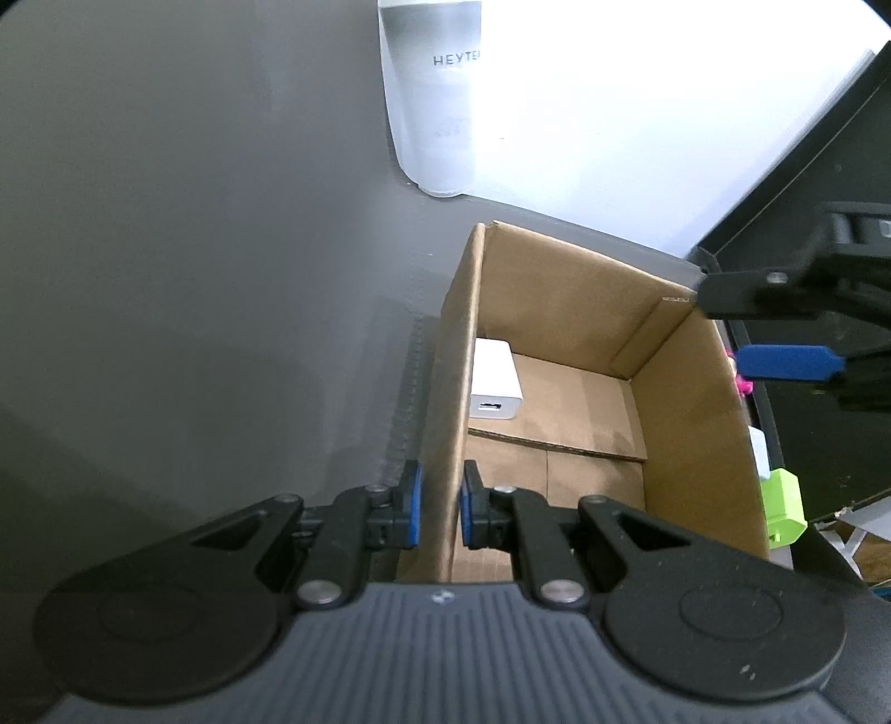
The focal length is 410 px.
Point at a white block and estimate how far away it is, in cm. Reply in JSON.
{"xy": [496, 395], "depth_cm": 22.8}
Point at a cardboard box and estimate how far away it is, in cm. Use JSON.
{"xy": [632, 413], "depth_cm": 27.3}
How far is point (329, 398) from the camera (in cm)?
21.4
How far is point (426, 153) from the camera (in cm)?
32.4
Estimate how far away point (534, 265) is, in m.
0.222
